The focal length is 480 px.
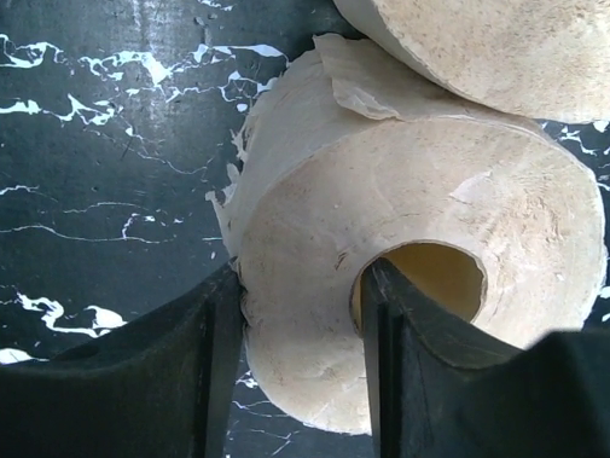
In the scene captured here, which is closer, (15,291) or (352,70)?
(352,70)

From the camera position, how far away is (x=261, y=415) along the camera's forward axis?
31.0 cm

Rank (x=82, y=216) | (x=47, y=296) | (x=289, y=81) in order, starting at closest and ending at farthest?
(x=289, y=81) < (x=82, y=216) < (x=47, y=296)

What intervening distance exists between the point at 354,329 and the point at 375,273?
0.075 ft

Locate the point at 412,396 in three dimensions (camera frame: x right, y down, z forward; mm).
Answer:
(15, 24, 67)

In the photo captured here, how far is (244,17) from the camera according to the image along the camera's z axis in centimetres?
19.4

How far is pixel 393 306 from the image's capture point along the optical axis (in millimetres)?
98

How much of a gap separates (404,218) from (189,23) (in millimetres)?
132

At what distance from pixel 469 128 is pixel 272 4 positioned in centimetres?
11.9

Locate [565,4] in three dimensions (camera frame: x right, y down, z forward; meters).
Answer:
(0.056, -0.048, 0.097)

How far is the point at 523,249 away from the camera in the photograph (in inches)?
4.92

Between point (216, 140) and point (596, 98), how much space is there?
0.157 metres

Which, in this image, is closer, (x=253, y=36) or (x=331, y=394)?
(x=331, y=394)

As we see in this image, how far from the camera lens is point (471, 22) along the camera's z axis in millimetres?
98

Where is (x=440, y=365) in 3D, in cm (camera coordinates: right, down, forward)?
(1.8, 1.8, 6.2)

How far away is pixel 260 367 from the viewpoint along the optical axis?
5.74 inches

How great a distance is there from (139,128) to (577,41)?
0.177 meters

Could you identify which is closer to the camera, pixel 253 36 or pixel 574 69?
pixel 574 69

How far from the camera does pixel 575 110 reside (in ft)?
0.356

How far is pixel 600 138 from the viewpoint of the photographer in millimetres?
226

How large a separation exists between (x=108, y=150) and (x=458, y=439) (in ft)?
0.672

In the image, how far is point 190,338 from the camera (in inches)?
3.44

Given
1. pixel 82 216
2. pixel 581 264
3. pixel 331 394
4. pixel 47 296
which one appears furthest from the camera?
pixel 47 296
